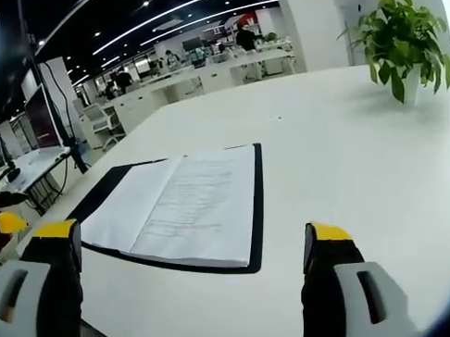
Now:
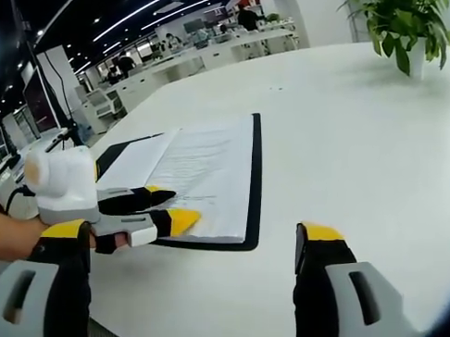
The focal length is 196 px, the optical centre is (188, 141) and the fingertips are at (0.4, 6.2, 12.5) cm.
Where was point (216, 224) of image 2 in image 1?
[222, 250]
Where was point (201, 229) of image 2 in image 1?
[207, 254]
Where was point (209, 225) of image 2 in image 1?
[215, 251]
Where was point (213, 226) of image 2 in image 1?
[219, 252]
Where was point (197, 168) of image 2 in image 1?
[202, 197]
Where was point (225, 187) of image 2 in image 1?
[229, 216]
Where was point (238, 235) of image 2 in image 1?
[243, 260]
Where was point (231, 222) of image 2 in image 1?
[236, 248]
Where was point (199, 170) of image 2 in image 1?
[204, 199]
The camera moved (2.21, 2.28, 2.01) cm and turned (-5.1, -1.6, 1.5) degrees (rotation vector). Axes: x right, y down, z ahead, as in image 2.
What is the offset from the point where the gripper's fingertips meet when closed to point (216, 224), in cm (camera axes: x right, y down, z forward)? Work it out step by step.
Same point in image 1: (222, 250)
Lens distortion: too large to triangulate
Depth ≈ 21.3 cm
Right of the camera ≈ 3.4 cm
Down from the camera ≈ 9.8 cm
Offset = (right, down, depth) - fingertips = (3.4, 9.8, 21.3) - (0.4, 6.2, 12.5) = (3.0, 3.6, 8.8) cm
Between the fingers? no
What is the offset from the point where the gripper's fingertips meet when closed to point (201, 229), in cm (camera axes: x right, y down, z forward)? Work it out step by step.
Same point in image 1: (207, 254)
Lens distortion: too large to triangulate
Depth ≈ 21.6 cm
Right of the camera ≈ 1.6 cm
Down from the camera ≈ 10.5 cm
Offset = (right, down, depth) - fingertips = (1.6, 10.5, 21.6) - (0.4, 6.2, 12.5) = (1.2, 4.3, 9.1) cm
Between the fingers? no
